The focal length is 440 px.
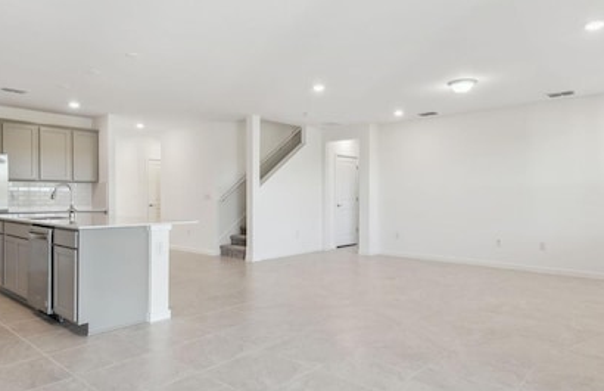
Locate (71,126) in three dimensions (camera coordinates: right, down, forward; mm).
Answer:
(-3985, -1190, 7567)

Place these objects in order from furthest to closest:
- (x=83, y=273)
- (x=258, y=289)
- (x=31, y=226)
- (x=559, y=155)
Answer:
(x=559, y=155) > (x=258, y=289) > (x=31, y=226) > (x=83, y=273)

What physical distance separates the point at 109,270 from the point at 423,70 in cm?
383

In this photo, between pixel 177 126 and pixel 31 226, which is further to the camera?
pixel 177 126

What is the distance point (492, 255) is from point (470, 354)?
4.42m

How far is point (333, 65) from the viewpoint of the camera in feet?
15.6

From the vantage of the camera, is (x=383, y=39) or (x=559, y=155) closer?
(x=383, y=39)

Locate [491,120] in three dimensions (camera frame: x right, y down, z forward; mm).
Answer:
(3109, -1226, 7179)

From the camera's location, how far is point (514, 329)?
3.78m

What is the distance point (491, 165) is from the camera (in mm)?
7179

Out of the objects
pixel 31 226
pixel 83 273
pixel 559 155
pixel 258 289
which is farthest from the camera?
pixel 559 155

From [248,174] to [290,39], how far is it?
4070 mm

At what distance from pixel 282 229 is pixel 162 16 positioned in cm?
534

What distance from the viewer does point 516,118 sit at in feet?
22.6

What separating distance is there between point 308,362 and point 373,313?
1.44 meters

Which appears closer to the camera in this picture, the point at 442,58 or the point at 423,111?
the point at 442,58

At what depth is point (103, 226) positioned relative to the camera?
3.61 metres

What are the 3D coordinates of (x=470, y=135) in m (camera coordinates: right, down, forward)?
(2.87, -1.02, 7.42)

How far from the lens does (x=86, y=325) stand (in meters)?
3.58

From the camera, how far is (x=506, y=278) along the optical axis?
6155mm

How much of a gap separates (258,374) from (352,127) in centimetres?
662

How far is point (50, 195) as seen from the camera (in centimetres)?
734

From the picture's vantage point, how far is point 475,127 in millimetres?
7368
